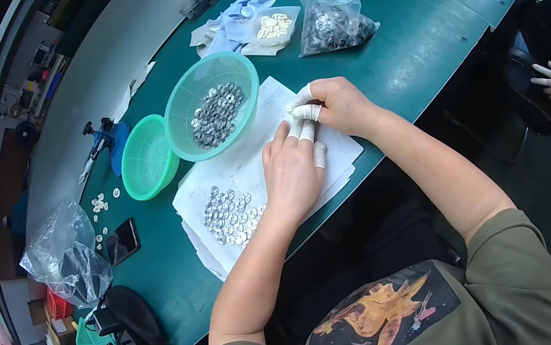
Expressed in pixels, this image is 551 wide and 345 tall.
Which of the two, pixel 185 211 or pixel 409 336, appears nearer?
pixel 409 336

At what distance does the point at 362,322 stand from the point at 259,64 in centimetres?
44.2

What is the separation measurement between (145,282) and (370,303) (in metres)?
0.483

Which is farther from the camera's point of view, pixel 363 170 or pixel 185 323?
pixel 185 323

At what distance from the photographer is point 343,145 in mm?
331

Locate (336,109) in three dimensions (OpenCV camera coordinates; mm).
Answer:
(72, -77, 280)

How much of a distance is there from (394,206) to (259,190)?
0.301 meters

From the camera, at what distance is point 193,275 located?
40.4cm

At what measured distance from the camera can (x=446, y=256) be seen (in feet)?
1.385

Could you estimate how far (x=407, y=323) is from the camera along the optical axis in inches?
7.81

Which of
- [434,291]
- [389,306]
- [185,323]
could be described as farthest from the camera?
[185,323]

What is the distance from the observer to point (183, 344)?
0.403 m

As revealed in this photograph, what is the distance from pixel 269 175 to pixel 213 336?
0.251m

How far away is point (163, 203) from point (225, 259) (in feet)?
0.606

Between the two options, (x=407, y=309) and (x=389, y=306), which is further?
(x=389, y=306)

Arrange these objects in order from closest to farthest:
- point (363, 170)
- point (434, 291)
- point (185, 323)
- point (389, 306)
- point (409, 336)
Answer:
point (409, 336)
point (434, 291)
point (389, 306)
point (363, 170)
point (185, 323)

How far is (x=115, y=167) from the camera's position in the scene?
0.523m

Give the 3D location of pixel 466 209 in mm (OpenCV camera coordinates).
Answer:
(237, 42, 226)

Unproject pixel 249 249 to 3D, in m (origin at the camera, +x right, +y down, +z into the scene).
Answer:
(-0.035, 0.100, 0.303)

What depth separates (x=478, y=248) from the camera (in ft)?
0.638

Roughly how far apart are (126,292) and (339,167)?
58.5 centimetres

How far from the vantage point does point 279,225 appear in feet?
0.948

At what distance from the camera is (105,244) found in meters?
0.530
